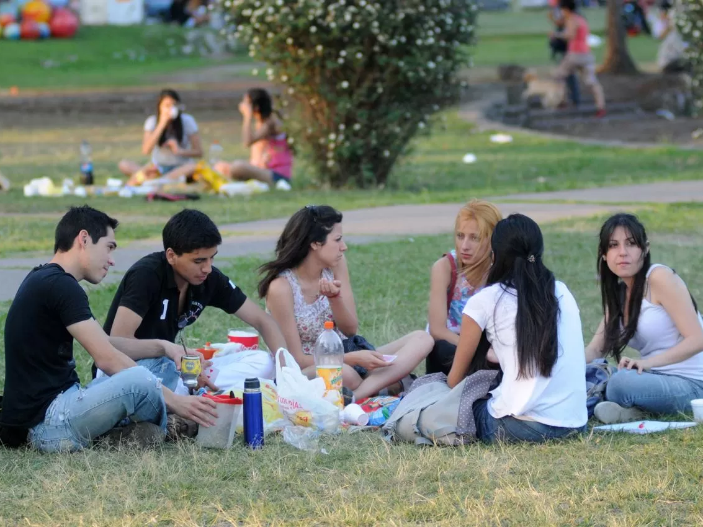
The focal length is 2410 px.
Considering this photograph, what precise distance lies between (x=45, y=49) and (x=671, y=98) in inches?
898

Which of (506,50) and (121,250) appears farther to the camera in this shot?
(506,50)

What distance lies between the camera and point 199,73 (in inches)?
2408

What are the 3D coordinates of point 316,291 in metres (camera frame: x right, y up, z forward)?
(-0.18, -0.14, 12.41)

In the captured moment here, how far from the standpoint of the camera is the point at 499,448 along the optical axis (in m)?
10.1

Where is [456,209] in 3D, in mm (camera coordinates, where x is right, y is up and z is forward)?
(1036, 530, 23828)

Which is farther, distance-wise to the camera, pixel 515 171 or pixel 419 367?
pixel 515 171

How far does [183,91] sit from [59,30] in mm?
21013

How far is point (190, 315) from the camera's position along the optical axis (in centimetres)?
1165

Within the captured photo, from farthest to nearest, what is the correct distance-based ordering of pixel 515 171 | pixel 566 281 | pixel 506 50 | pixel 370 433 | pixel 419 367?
pixel 506 50, pixel 515 171, pixel 566 281, pixel 419 367, pixel 370 433

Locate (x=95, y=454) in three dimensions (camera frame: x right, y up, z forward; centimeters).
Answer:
(-104, -78, 979)

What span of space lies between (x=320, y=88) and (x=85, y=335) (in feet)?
55.8

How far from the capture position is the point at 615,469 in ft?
30.7

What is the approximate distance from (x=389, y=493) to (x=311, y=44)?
58.0 feet

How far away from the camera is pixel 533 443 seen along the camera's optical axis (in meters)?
10.1

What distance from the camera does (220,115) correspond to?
46.1 m

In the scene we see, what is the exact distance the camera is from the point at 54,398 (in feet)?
33.1

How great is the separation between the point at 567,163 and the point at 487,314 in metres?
23.7

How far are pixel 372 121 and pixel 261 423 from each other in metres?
16.9

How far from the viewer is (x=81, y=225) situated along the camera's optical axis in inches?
395

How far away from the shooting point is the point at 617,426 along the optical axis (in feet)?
34.9

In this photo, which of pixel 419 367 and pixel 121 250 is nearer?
pixel 419 367

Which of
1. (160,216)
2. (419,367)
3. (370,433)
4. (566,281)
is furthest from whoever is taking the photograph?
(160,216)
